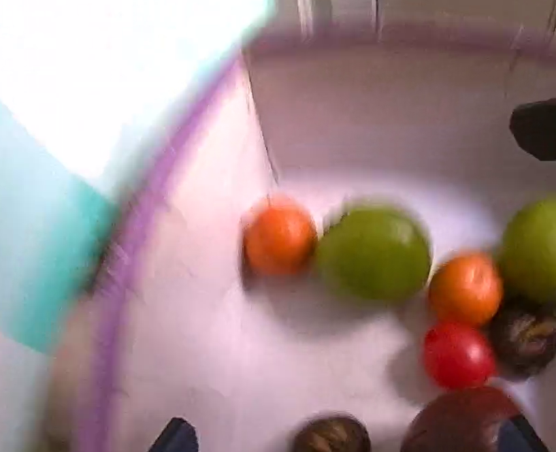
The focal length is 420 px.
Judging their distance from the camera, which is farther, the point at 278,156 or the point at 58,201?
the point at 278,156

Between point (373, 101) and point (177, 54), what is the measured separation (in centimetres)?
14.6

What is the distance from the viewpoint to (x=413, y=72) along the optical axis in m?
0.234

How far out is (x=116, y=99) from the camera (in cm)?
12.6

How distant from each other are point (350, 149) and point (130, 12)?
193 mm

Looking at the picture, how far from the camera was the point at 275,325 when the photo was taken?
0.231 meters

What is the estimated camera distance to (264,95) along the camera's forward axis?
9.92 inches

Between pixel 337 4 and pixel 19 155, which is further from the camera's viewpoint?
pixel 337 4

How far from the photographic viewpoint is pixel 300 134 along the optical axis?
278 millimetres

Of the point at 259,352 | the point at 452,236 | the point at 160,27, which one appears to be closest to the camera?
the point at 160,27

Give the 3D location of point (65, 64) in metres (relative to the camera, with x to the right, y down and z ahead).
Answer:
(-0.063, -0.049, 0.106)

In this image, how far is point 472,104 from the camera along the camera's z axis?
0.798 feet

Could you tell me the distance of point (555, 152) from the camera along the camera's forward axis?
11.4 cm

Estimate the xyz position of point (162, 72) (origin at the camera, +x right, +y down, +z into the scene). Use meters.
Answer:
(-0.042, -0.056, 0.141)

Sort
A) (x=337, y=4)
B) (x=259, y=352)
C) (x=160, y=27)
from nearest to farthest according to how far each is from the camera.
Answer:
(x=160, y=27) → (x=259, y=352) → (x=337, y=4)

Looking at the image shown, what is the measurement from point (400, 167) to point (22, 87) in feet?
0.822

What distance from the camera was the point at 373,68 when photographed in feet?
0.771

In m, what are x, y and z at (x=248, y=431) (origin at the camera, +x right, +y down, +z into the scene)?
(-0.018, 0.105, 0.201)

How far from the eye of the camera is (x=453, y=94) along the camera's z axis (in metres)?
0.241

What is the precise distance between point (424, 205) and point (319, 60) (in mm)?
121

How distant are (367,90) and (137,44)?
15.8cm

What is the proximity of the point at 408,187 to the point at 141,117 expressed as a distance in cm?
20.5
